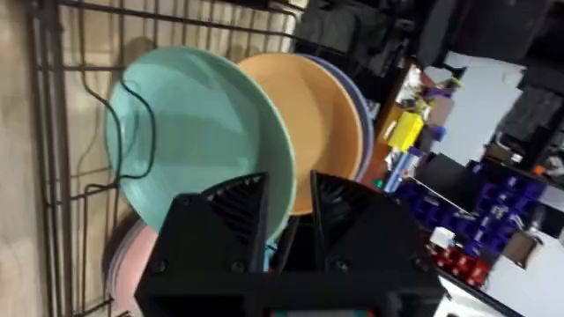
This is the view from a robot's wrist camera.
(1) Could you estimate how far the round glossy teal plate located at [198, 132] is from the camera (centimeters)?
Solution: 26.4 cm
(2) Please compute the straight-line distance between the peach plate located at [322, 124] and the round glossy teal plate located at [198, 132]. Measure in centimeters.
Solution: 13.0 cm
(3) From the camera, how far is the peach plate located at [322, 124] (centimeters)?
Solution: 33.4 cm
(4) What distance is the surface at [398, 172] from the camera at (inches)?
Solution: 84.0 in
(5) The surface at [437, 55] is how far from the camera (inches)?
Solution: 95.7 in
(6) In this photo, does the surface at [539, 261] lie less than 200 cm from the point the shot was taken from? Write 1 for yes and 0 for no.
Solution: 0
